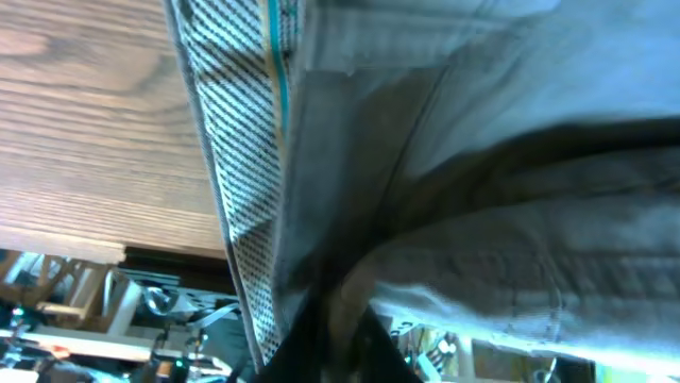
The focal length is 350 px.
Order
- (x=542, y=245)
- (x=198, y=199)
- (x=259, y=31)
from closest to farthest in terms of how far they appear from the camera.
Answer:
(x=259, y=31) → (x=542, y=245) → (x=198, y=199)

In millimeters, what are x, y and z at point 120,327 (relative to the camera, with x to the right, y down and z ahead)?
(-887, 539, 1371)

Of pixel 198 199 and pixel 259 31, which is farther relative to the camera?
pixel 198 199

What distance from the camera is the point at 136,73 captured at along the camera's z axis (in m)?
0.12

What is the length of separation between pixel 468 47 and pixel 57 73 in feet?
0.48

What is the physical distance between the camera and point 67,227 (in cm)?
26.3

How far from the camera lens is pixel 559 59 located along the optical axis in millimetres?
101

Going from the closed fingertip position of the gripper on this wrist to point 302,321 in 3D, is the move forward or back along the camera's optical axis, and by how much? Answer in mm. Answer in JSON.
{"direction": "back", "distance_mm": 19}

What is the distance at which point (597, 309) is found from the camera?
0.361 ft

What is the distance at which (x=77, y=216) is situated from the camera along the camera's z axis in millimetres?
243

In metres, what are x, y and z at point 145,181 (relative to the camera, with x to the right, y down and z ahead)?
(-0.109, -0.006, 0.190)

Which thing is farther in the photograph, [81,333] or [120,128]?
[81,333]

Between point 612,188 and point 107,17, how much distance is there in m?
0.18

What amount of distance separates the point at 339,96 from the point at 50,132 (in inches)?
5.91

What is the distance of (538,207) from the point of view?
0.12 m

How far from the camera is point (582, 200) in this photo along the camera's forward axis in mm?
123

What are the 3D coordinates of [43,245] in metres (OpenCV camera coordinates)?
(-0.269, 0.047, 0.307)

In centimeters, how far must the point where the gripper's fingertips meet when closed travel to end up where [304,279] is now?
2.0

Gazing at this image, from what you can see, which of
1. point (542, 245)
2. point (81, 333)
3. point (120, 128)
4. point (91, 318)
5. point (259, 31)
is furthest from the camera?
point (91, 318)

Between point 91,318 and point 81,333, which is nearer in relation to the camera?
point 81,333

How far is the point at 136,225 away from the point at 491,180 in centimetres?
23.5

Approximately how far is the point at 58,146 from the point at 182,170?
0.197 ft

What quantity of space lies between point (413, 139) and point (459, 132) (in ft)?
0.06

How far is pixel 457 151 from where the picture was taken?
0.407ft

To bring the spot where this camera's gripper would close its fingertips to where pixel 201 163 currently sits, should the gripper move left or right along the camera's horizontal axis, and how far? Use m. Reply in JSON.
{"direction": "left", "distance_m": 0.068}

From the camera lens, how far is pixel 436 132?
0.371 ft

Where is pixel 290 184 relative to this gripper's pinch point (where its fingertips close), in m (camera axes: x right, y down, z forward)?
(-0.014, -0.036, 0.008)
